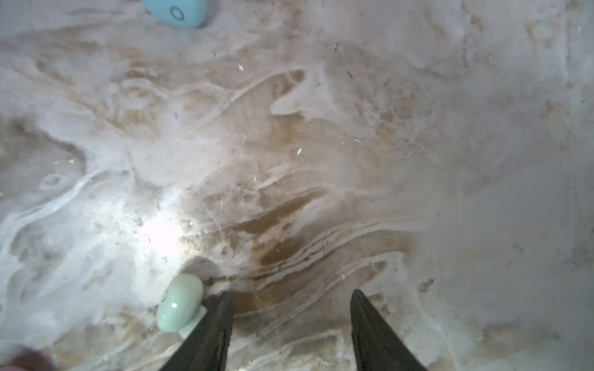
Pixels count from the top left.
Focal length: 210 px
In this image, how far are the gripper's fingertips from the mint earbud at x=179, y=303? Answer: 4.8 cm
